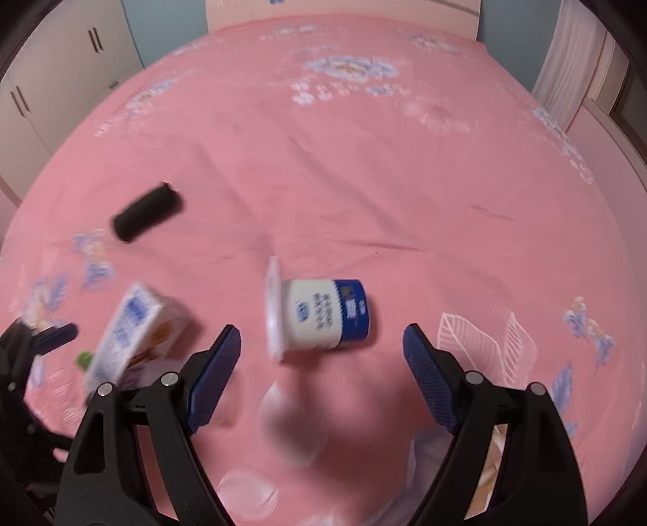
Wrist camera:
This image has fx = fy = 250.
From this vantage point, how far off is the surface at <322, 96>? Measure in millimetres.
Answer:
340 millimetres from the camera.
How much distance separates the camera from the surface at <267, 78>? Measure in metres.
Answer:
The camera is 0.398 metres from the surface at <267, 78>.
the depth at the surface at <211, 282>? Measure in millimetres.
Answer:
Approximately 200 millimetres.
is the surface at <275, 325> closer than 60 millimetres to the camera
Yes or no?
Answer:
No.
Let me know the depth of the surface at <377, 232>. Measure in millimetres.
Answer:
About 212 millimetres from the camera.
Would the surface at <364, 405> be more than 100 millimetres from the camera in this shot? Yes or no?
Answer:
Yes.
